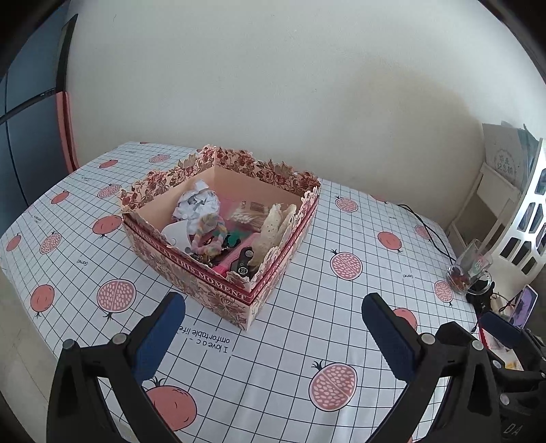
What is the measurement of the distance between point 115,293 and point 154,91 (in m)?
0.765

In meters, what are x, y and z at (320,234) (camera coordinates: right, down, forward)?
(0.100, -0.001, 0.415)

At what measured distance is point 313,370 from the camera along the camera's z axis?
0.721ft

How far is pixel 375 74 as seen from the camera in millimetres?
412

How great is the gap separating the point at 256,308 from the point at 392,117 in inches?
24.77

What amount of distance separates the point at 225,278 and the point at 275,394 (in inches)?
5.94

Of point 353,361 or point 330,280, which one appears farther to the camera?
point 330,280

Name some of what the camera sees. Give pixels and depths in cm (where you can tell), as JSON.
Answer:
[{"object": "pomegranate-print tablecloth", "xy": [307, 324], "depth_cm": 26.9}, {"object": "lace doily", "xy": [273, 228]}, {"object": "floral cardboard box", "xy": [218, 290], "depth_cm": 20.9}, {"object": "pastel rope ring", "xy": [208, 235]}, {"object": "black toy car", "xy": [243, 261], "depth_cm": 25.7}, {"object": "phone", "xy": [524, 310]}]

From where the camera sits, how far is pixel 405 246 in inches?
17.18

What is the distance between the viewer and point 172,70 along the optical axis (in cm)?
51.9

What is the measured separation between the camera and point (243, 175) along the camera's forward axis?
1.301 feet

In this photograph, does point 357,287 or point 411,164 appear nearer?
point 357,287

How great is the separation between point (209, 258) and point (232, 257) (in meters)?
0.034

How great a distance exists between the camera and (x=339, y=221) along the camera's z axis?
1.507 feet

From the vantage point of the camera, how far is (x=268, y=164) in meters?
0.361

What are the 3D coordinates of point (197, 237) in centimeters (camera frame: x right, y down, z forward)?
(-11.4, 0.3, 31.2)

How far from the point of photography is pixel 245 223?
356mm

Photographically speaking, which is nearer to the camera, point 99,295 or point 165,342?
point 165,342
